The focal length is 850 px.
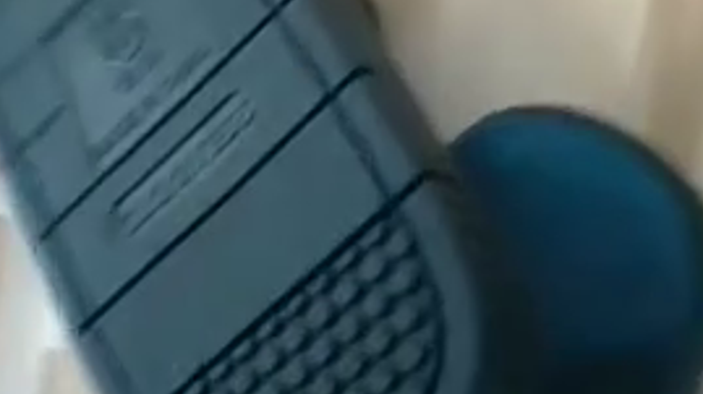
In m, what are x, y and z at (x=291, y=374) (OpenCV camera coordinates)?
(-0.011, 0.033, 0.158)

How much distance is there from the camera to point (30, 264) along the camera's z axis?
311 millimetres

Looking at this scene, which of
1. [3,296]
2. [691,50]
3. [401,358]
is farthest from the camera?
[3,296]

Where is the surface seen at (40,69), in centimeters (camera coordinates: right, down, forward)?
(-7.3, -3.0, 22.4)

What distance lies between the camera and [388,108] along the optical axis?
16.4 centimetres

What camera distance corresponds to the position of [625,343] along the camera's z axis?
16.6cm

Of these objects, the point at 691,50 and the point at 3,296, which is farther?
the point at 3,296

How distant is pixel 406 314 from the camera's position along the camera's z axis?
147 mm

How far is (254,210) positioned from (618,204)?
0.074 metres

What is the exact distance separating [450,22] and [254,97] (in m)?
0.079

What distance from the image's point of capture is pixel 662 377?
0.163m

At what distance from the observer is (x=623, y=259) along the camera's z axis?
16.9 cm

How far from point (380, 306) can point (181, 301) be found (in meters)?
0.047

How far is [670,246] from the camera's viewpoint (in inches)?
6.51

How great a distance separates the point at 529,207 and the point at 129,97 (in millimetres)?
92

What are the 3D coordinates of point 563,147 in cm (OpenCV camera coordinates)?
(4.6, -1.1, 18.2)

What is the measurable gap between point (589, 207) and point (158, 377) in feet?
0.309

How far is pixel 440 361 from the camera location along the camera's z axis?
0.142 metres

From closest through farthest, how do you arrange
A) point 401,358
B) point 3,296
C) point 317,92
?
point 401,358 → point 317,92 → point 3,296

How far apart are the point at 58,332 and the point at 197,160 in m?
0.140

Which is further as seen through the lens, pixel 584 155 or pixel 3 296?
pixel 3 296

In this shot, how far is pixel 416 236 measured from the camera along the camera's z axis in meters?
0.150
